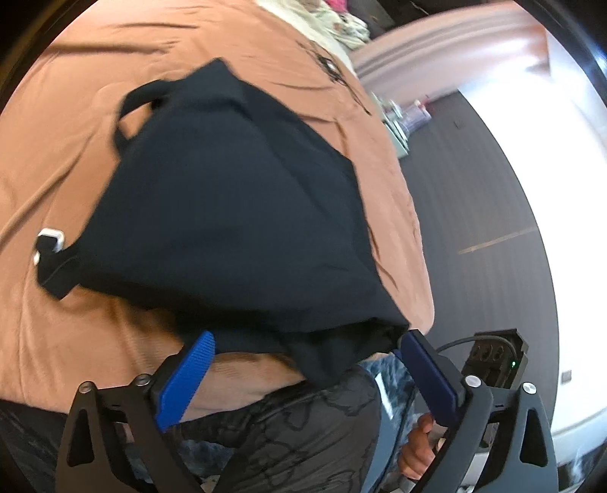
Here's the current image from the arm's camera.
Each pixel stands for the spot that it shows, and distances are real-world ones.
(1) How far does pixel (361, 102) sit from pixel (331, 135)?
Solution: Straight line: 44.9 cm.
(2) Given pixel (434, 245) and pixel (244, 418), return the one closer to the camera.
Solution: Pixel (244, 418) is closer.
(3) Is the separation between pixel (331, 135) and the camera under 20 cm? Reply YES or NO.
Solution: NO
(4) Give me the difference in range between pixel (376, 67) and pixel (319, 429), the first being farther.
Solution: 98.1 cm farther.
